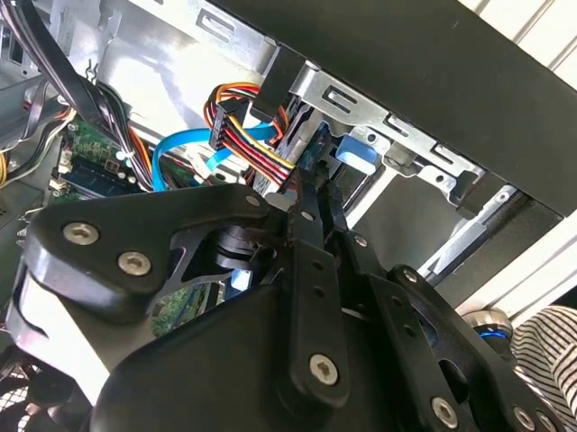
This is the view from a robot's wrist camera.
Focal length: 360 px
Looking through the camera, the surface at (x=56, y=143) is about 302 mm away.
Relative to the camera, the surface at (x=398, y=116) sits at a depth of 125 mm.
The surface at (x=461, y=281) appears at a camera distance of 162 mm.
